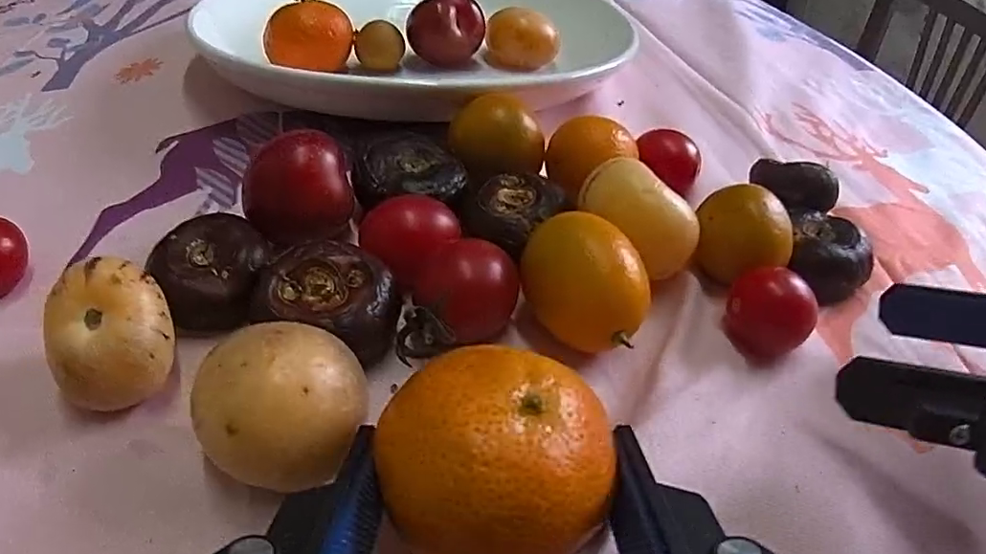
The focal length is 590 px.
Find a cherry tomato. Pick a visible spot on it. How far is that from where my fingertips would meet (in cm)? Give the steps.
Where the fingertips would meet: pixel (492, 450), depth ~ 13.1 cm
Cherry tomato: pixel (669, 152), depth ~ 23.1 cm
Ahead = object depth - fingertip depth = 23.1 - 13.1 = 10.0 cm
Right of the fingertips ~ 7.3 cm
Down from the fingertips ~ -9.5 cm
Straight-line distance = sqrt(ahead**2 + right**2 + down**2) = sqrt(10.0**2 + 7.3**2 + (-9.5)**2) = 15.6 cm
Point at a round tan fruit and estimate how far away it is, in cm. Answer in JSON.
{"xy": [110, 346], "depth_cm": 12.4}
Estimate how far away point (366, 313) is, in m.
0.152
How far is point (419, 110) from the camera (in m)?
0.233
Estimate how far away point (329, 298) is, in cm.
15.3
